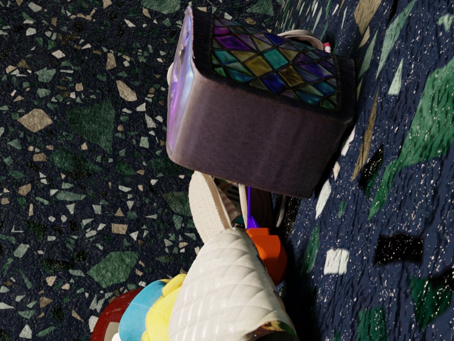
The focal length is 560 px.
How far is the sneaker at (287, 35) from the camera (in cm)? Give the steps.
Edge pixels: (167, 75), (328, 43)
True size parallel to the image plane ~ 25.9 cm
Apparent size = sqrt((328 - 167)**2 + (75 - 43)**2) = 164 px
Distance = focal length * true size / apparent size = 560 * 25.9 / 164 = 88.4 cm
